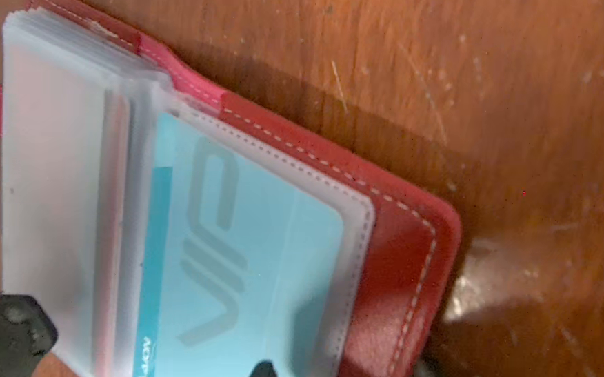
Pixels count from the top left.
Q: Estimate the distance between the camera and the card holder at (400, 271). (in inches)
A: 3.6 in
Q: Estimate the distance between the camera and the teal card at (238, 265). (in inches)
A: 4.4 in
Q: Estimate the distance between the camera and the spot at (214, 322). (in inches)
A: 4.8 in
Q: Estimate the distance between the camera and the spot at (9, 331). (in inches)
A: 5.2 in
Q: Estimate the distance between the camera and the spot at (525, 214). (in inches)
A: 3.1 in
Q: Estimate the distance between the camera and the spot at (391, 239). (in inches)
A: 3.6 in
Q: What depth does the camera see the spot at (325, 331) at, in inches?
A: 4.1 in
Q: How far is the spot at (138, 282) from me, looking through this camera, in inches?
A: 5.4 in
